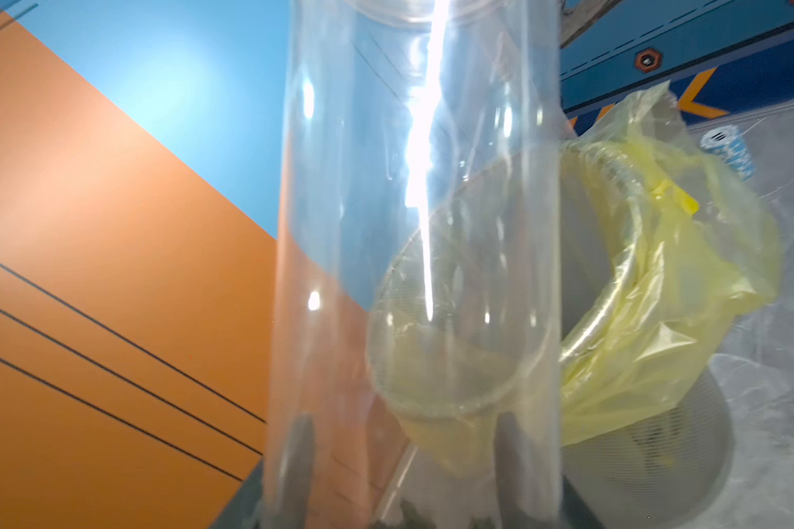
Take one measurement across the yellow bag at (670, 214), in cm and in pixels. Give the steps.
Actual span ≈ 20.4 cm
Edge pixels: (670, 92), (671, 408)
Span in pixels = √((671 - 670)² + (408 - 92)²) = 316 px
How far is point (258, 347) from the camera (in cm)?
50.5
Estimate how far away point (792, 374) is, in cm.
32.4
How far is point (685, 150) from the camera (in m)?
0.234
